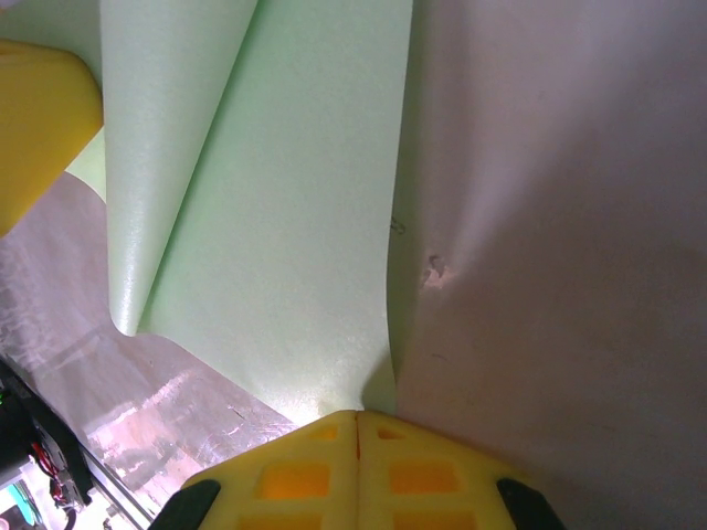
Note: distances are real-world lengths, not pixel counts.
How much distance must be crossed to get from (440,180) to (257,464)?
2.05 inches

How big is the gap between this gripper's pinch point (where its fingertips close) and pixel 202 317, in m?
0.05

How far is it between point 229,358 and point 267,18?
84mm

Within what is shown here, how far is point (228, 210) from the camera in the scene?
93 millimetres

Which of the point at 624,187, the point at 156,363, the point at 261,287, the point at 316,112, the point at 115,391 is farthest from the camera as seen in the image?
the point at 115,391

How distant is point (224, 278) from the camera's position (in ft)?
0.34

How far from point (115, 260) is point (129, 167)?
3.5 centimetres

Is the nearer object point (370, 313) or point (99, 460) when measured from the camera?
point (370, 313)

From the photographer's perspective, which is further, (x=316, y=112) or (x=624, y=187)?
(x=316, y=112)

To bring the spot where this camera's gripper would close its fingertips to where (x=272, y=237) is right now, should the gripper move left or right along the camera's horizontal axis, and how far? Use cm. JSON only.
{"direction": "left", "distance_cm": 1.7}

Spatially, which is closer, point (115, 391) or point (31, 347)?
point (115, 391)

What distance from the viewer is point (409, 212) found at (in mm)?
67

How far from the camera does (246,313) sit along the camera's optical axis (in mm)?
104

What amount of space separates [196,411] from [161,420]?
37mm

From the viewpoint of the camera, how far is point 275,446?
0.243 ft

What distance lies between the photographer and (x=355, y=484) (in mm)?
63

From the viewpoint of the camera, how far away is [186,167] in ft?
0.29

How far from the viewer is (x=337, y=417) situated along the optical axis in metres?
0.09

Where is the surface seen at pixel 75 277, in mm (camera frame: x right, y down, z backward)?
(-117, 3, -181)

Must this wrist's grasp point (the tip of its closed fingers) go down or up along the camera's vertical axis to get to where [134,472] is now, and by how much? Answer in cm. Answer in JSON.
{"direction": "down", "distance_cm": 7.5}

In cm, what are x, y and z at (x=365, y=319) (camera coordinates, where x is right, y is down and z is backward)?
(0.2, 0.9, -8.1)

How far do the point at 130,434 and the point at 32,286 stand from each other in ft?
0.32

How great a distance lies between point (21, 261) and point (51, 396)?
5.23 inches

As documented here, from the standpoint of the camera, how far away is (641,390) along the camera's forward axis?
0.06 metres

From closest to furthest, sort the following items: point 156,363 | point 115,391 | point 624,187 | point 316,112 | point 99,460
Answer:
point 624,187 < point 316,112 < point 156,363 < point 115,391 < point 99,460

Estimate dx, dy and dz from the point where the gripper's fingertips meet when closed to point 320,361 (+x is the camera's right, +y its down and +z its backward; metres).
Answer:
(-0.008, -0.016, 0.000)

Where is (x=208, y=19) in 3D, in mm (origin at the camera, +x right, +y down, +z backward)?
(-22, -38, -66)
